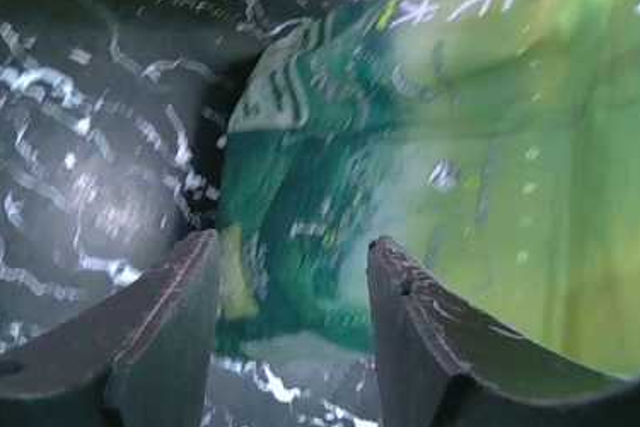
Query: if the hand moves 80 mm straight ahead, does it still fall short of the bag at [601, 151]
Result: No.
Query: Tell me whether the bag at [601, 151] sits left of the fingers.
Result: No.
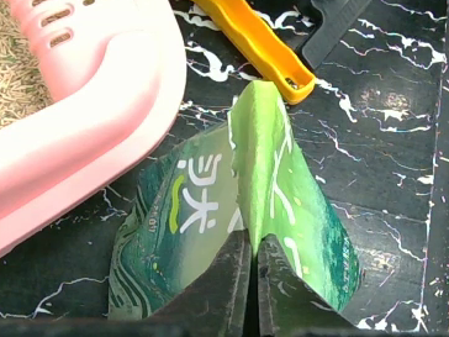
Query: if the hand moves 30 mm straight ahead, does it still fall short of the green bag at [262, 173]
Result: No.
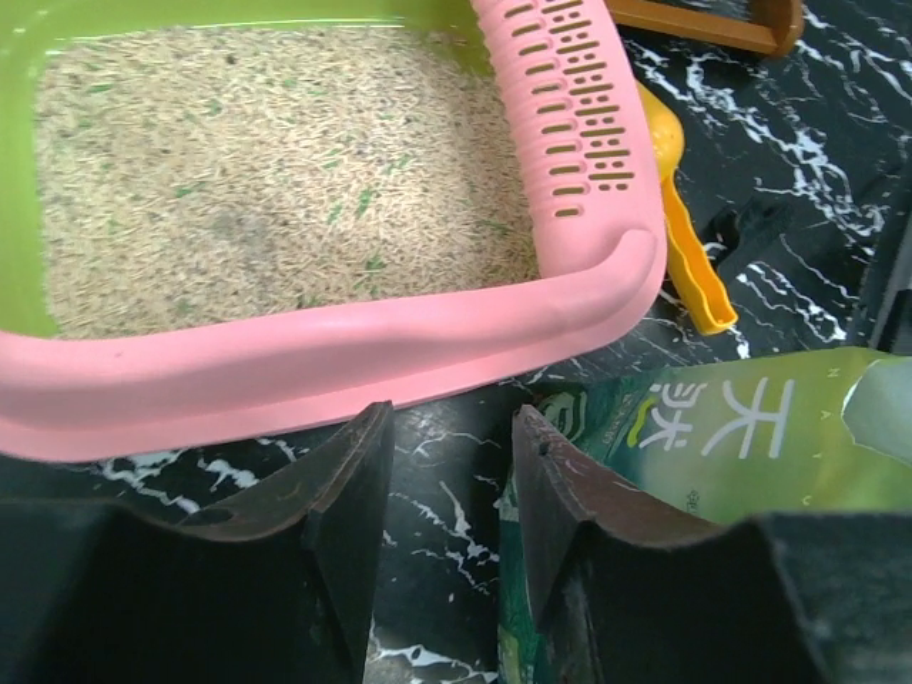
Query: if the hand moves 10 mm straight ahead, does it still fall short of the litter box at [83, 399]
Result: Yes.
